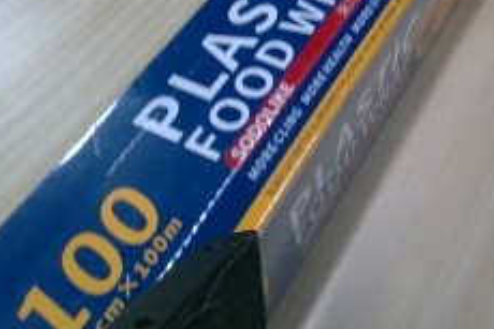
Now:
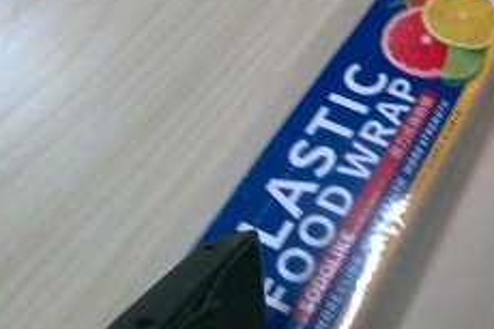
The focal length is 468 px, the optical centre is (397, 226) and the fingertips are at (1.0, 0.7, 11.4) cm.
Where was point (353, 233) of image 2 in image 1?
[294, 85]
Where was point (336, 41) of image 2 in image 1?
out of view
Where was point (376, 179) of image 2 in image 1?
[322, 35]
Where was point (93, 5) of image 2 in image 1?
out of view
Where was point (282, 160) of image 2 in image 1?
[220, 17]
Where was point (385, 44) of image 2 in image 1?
out of view
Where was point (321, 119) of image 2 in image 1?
out of view
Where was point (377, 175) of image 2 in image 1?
[322, 31]
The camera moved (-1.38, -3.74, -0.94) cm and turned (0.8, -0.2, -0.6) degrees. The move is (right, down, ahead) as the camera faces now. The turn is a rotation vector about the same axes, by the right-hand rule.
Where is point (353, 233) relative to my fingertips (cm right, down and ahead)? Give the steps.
In image 1: (294, 85)
Lens distortion: small
With the camera's turn undone = (294, 85) rotated by (-0.8, 0.2, 0.6) degrees = (298, 91)
Shift in y = 91 - 233 = -142 px
Pixels from centre = 91 - 226 = -135 px
Depth = (focal length * move down - pixels from centre * move ahead) / shift = (468 * (-3.74) - (-135) * (-0.94)) / (-142) = (-1750.32 - 126.9) / (-142) = -1877.22 / (-142) = 13.2 cm
Right of the camera = (x - centre x) * depth / focal length = (353 - 397) * 13.2 / 468 = -1.2 cm
Down from the camera = (y - centre y) * depth / focal length = (233 - 226) * 13.2 / 468 = 0.2 cm
From the fingertips = (right, down, depth) - fingertips = (-1.2, 0.2, 13.2) - (1.0, 0.7, 11.4) = (-2.2, -0.5, 1.8) cm
Is that point where the fingertips would close? no
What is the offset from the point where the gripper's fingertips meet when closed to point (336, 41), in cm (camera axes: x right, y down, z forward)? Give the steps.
In image 1: out of view, so can't triangulate
Estimated depth ~ 22.6 cm
Right of the camera = (x - centre x) * depth / focal length = (336 - 397) * 22.6 / 468 = -2.9 cm
Down from the camera = (y - centre y) * depth / focal length = (41 - 226) * 22.6 / 468 = -8.9 cm
From the fingertips = (right, down, depth) - fingertips = (-2.9, -8.9, 22.6) - (1.0, 0.7, 11.4) = (-3.9, -9.6, 11.2) cm
Is that point where the fingertips would close? no
